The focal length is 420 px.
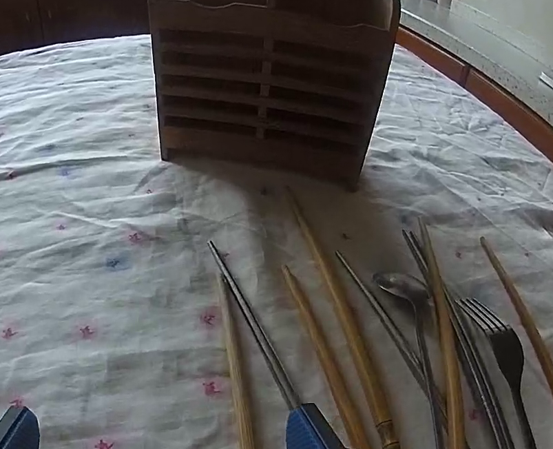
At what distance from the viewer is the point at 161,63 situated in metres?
0.25

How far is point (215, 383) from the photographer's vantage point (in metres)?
0.17

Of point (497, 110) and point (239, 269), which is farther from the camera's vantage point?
point (497, 110)

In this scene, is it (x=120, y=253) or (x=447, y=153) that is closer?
(x=120, y=253)

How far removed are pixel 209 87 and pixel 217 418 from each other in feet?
0.64

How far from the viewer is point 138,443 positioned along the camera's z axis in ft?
0.47

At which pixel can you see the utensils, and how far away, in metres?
(419,343), 0.204 metres

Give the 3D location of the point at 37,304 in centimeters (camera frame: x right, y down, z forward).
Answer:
(-11.5, 3.7, 18.1)

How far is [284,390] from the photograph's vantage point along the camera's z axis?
6.77 inches

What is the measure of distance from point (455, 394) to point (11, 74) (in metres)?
0.51

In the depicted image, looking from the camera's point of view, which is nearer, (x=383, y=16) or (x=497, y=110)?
(x=383, y=16)

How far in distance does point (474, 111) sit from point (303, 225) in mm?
378

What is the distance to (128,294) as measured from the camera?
19.6 cm

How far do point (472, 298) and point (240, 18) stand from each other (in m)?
0.21

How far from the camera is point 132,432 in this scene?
144 millimetres

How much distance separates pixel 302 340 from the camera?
7.69 inches

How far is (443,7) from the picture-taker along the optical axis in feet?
3.25

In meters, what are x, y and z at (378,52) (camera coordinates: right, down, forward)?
(0.066, -0.103, 0.238)
